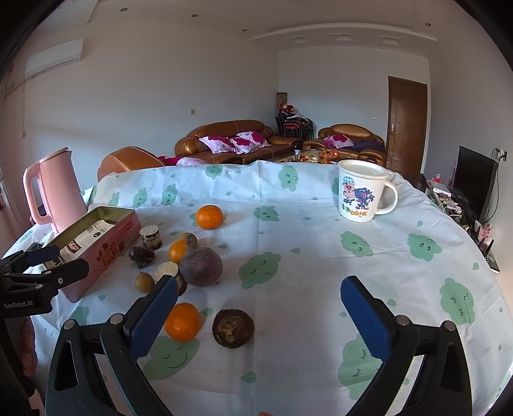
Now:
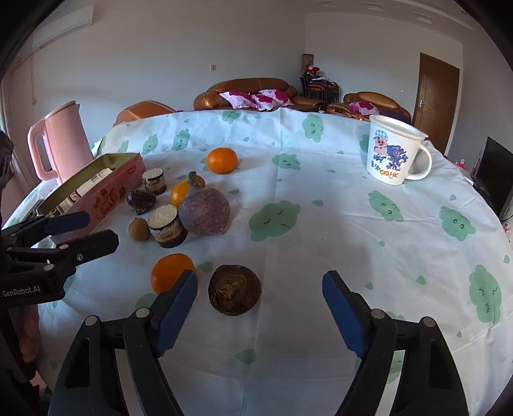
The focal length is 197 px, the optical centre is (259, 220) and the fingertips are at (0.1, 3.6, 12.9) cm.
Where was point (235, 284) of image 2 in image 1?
[234, 324]
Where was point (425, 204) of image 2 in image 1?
[394, 235]
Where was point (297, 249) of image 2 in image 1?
[280, 292]
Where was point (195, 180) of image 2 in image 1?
[192, 241]
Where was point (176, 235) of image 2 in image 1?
[179, 287]
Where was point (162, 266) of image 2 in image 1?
[173, 315]
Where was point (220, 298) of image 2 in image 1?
[223, 335]
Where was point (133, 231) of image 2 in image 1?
[140, 284]
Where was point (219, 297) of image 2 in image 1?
[222, 334]
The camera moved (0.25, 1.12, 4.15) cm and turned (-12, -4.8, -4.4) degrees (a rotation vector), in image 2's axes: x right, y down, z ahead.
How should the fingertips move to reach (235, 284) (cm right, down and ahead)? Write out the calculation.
In image 1: (234, 324)
Lens distortion: too large to triangulate
Depth by eye ≈ 12.6 cm
Right of the camera ≈ -1.5 cm
Down from the camera ≈ 4.3 cm
Offset = (right, down, depth) - fingertips = (-1.5, 4.3, 12.6) - (0.1, 3.6, 12.9) = (-1.6, 0.7, -0.3) cm
If I closed now, would that point be between the fingertips? yes
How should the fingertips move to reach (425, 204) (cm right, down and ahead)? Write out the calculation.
In image 1: (394, 235)
Lens distortion: too large to triangulate
Depth by eye ≈ 21.1 cm
Right of the camera ≈ 24.5 cm
Down from the camera ≈ -2.3 cm
Offset = (right, down, depth) - fingertips = (24.5, -2.3, 21.1) - (0.1, 3.6, 12.9) = (24.4, -5.9, 8.2) cm
If I closed now, would that point be between the fingertips? no
